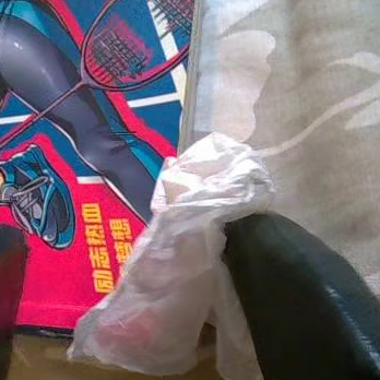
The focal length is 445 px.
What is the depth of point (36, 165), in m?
0.144
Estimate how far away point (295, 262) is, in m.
0.073
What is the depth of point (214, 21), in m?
0.149
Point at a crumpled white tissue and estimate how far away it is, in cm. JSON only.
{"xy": [176, 258], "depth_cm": 10.0}
